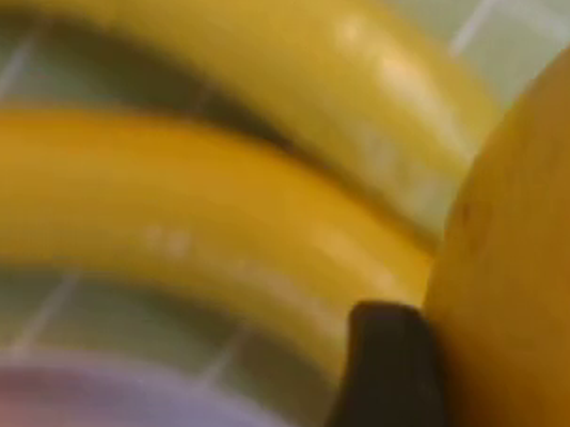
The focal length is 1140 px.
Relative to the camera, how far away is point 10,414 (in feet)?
0.882

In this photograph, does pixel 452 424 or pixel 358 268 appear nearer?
pixel 452 424

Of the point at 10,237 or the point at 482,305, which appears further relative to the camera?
the point at 10,237

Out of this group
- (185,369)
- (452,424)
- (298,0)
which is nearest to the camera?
(452,424)

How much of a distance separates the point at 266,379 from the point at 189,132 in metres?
0.060

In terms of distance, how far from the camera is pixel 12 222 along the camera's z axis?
246 mm

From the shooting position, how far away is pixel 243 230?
9.51 inches

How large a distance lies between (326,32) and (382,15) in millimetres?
14

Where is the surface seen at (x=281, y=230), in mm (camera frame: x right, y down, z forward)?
(-1, 4, 241)

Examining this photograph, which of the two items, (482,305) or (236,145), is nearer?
(482,305)

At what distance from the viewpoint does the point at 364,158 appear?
24.4cm

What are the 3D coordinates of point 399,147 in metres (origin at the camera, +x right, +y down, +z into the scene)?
(0.024, -0.014, 0.241)

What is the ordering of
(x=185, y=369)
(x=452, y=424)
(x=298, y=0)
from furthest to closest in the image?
(x=185, y=369), (x=298, y=0), (x=452, y=424)

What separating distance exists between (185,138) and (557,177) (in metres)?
0.167

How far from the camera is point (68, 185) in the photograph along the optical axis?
0.244 metres

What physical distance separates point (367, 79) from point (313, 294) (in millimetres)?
47

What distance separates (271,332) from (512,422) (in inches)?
6.66

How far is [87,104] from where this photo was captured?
267mm

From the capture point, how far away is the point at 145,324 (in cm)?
26.9

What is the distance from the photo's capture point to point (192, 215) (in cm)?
24.2

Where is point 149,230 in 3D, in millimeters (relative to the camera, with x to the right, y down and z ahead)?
(-29, 4, 243)

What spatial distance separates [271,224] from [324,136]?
0.88 inches

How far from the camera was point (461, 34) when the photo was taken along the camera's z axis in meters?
0.261
